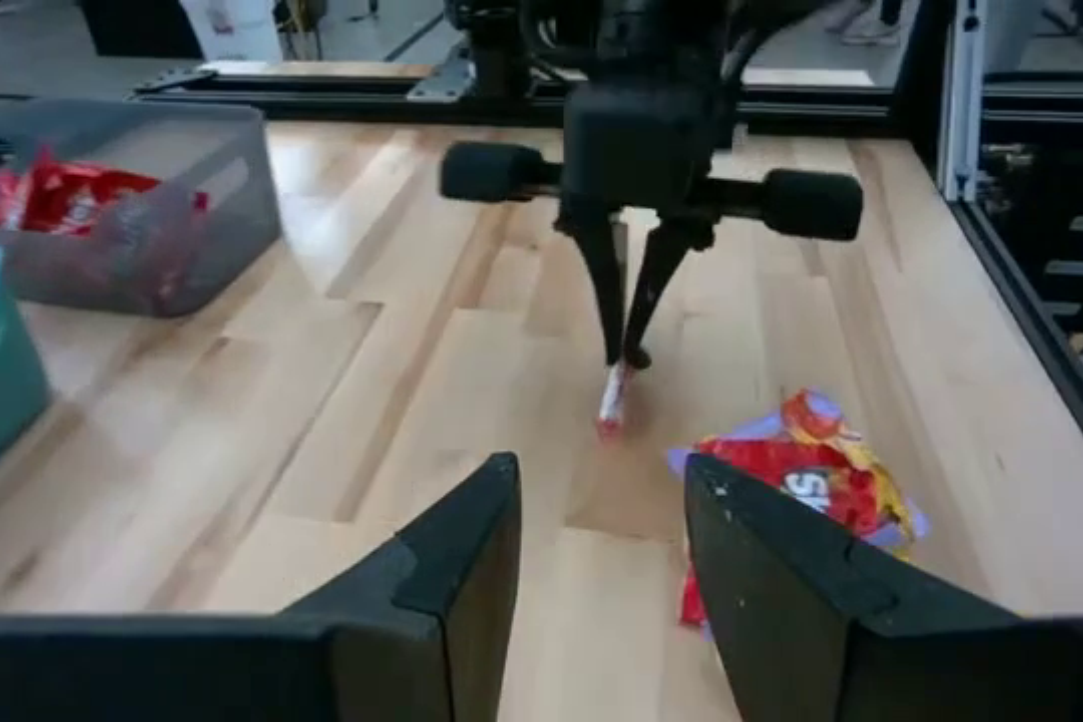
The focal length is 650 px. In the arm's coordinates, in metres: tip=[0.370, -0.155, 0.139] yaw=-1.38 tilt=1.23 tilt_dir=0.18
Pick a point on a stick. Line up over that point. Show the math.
Stick: at (614, 404)
Spot straight below the gripper: below the image
Gap right in the image ≈ 0.024 m
Gap up in the image ≈ 0.158 m
Image right, in the arm's axes = (cos(yaw), sin(yaw)) = (cos(-1.38), sin(-1.38)) = (0.190, -0.982)
Image up, in the arm's axes = (-sin(yaw), cos(yaw)) = (0.982, 0.190)
Move = gap right · image right + gap up · image up = 0.024 · (0.190, -0.982) + 0.158 · (0.982, 0.190) = (0.160, 0.006) m
Goal = tip + move = (0.370, -0.155) + (0.160, 0.006) = (0.530, -0.149) m
Distance to move = √(0.160² + 0.006²) = 0.160 m
Already lined up (within 0.02 m)? 0.160 ≥ 0.02, so no
